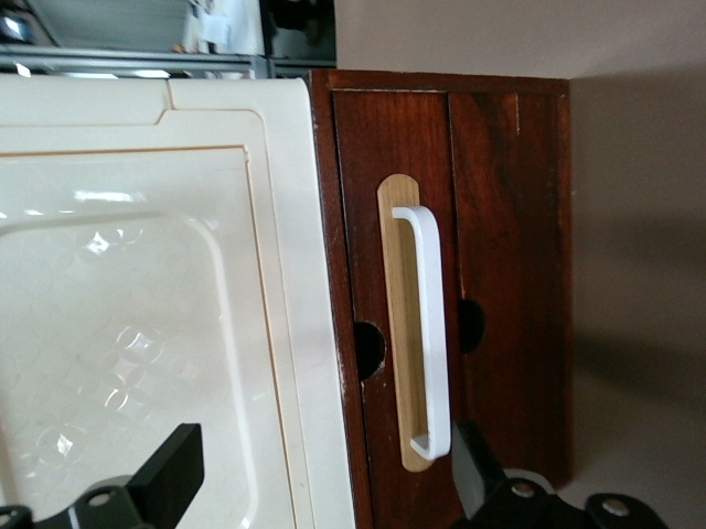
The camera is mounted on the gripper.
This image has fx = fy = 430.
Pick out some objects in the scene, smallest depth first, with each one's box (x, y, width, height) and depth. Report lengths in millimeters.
white plastic container: [0, 76, 354, 453], 227 mm
dark wooden drawer cabinet: [309, 71, 262, 458], 299 mm

